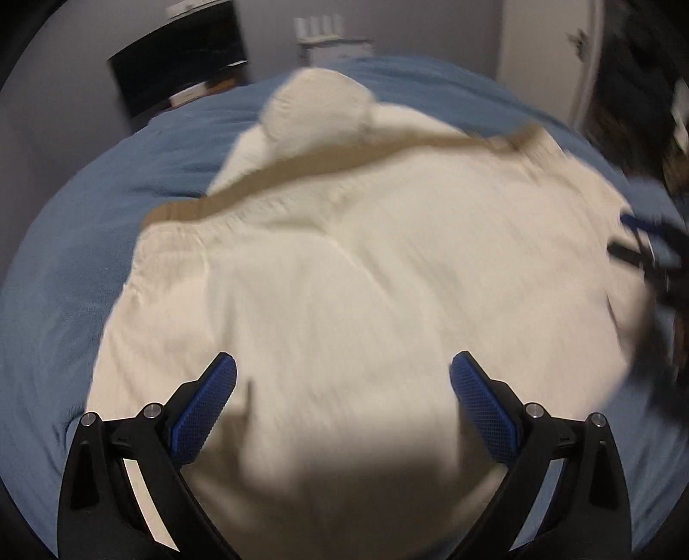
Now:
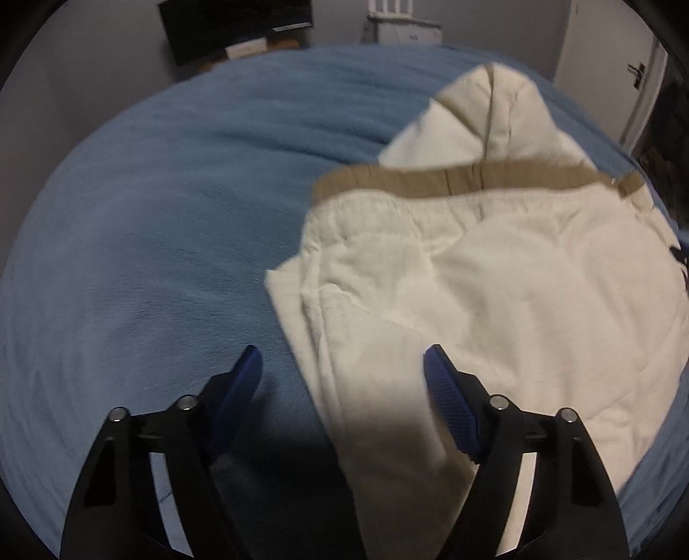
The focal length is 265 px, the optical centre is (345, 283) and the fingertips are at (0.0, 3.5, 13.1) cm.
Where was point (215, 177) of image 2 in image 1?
[122, 224]
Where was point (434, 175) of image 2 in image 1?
[218, 195]
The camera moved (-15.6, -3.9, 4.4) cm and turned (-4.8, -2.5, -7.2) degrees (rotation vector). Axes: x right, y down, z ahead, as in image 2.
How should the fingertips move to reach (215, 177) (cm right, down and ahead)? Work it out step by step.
In image 1: (122, 224)
Lens distortion: too large to triangulate
Estimated depth ≈ 21.6 cm
Right of the camera ≈ -12.4 cm
Down from the camera ≈ -10.1 cm
Offset = (right, down, depth) - fingertips = (-12.4, -10.1, 21.6) - (0.0, 3.5, 13.1) = (-12.4, -13.6, 8.5) cm
Is that point where the fingertips would close? no
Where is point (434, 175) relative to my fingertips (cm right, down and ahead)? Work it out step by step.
In image 1: (218, 195)
Lens distortion: too large to triangulate
Estimated depth ≈ 16.5 cm
Right of the camera ≈ 6.1 cm
Down from the camera ≈ -7.4 cm
Offset = (right, down, depth) - fingertips = (6.1, -7.4, 16.5) - (0.0, 3.5, 13.1) = (6.1, -10.9, 3.4) cm
Is that point where the fingertips would close? no
